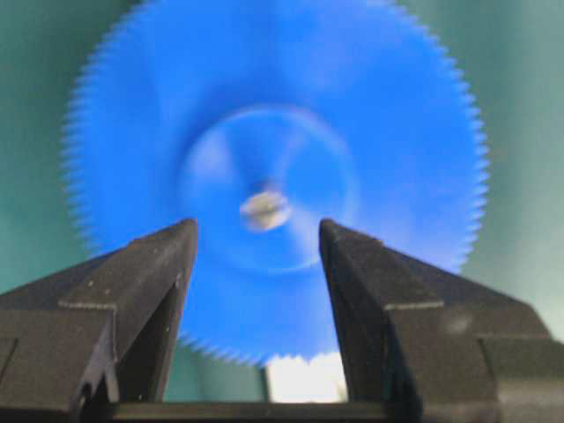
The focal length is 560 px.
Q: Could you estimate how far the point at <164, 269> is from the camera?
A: 0.128 m
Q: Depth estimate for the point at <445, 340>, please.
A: 0.089 m
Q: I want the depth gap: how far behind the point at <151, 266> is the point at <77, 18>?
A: 0.117 m
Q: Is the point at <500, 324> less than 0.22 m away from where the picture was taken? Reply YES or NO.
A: YES
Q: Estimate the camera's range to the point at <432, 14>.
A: 0.221 m
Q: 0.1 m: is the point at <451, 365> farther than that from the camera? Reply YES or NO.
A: NO
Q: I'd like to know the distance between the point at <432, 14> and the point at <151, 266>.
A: 0.163 m
